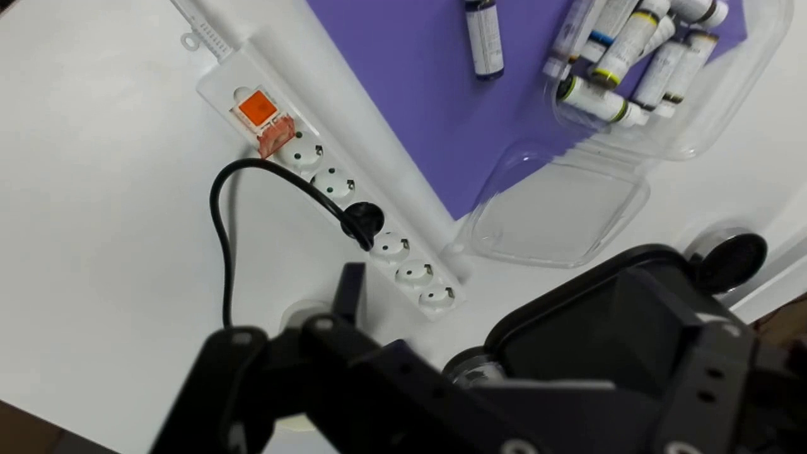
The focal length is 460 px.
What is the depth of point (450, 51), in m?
0.392
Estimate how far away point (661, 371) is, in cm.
13.2
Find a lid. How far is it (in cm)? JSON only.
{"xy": [558, 202], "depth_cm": 49.7}
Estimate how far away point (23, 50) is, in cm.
33.7
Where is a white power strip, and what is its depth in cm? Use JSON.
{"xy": [312, 155], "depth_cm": 39.1}
